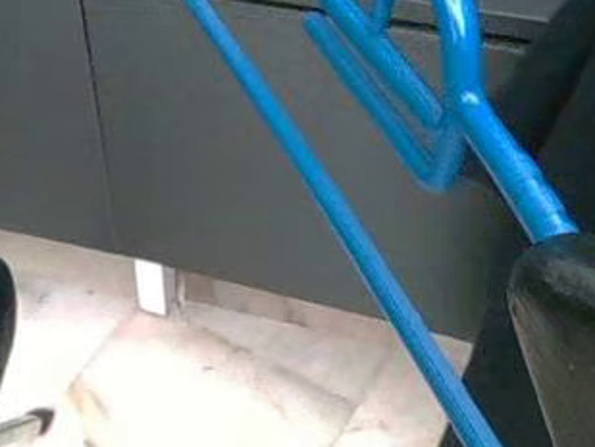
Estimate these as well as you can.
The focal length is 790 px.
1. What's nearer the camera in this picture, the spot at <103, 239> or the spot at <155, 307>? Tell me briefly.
Closer: the spot at <103, 239>
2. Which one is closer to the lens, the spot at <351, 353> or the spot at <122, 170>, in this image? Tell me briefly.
The spot at <122, 170> is the nearer one.
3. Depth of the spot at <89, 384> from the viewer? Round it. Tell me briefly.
37 inches or so.
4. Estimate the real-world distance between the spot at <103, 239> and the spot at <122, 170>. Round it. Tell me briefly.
Just about 5 inches.
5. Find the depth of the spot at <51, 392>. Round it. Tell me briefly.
Close to 37 inches.
